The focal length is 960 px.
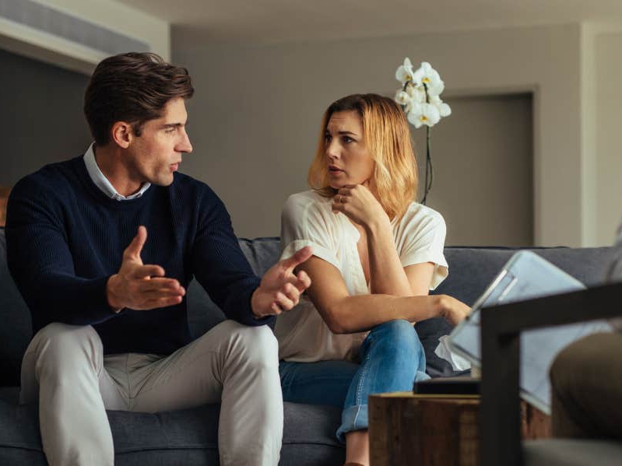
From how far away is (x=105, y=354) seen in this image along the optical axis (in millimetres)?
2247

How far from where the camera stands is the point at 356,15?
6950 mm

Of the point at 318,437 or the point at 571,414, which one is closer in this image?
the point at 571,414

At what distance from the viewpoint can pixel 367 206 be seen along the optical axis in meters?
2.52

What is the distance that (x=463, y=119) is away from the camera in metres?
7.47

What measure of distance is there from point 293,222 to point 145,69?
1.85 feet

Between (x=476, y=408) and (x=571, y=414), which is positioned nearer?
(x=571, y=414)

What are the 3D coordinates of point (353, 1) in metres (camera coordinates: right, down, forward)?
(0.29, -1.59, 6.56)

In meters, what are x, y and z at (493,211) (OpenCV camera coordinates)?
(1.42, -0.17, 7.40)

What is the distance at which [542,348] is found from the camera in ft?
4.50

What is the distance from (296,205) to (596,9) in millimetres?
4846

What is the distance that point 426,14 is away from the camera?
6929 mm

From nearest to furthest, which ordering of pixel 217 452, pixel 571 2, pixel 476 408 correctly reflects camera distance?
1. pixel 476 408
2. pixel 217 452
3. pixel 571 2

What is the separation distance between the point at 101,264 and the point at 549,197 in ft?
17.5

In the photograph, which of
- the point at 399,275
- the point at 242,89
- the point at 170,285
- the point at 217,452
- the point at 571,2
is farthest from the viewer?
the point at 242,89

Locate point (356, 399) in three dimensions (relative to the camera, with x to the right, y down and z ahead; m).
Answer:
(0.10, 0.37, 2.15)

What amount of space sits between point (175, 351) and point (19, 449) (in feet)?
1.47

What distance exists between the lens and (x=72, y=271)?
6.92ft

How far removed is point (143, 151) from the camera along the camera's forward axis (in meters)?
2.31

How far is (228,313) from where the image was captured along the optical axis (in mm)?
2158

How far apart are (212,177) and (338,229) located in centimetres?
547

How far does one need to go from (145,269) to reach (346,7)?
5.28m

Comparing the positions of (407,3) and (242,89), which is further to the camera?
(242,89)
